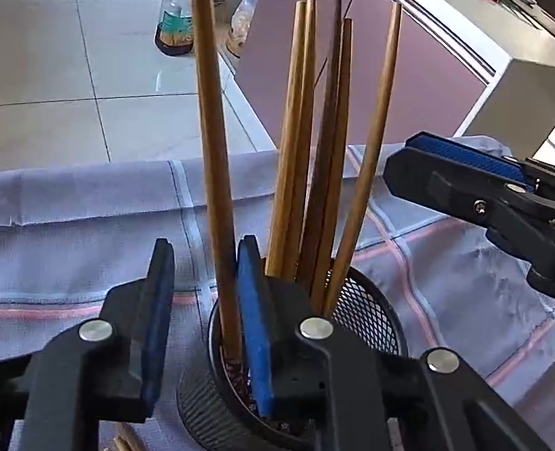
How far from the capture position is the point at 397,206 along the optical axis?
1.242ft

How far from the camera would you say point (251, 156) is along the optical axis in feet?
1.122

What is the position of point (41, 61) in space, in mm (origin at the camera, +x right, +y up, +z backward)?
(-916, 621, -1356)

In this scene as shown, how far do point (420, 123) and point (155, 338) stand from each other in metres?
0.830

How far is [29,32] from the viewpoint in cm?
143.0

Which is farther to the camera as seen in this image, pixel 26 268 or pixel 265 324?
pixel 26 268

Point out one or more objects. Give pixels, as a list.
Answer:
- mesh holder [371, 319]

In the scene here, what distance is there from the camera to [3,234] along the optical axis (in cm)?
22.9

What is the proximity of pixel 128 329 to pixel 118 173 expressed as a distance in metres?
0.225

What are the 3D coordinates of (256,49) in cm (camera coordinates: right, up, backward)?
(-6.2, 58.7, -131.8)

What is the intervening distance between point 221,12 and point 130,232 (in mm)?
1626

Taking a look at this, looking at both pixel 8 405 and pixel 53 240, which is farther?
pixel 53 240

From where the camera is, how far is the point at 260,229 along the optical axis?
307mm

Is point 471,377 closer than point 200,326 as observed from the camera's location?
Yes

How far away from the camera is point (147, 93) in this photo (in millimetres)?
1453

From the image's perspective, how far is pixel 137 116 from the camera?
136.7 centimetres

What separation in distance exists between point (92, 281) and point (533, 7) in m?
2.570

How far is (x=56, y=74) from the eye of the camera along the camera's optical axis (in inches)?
53.06
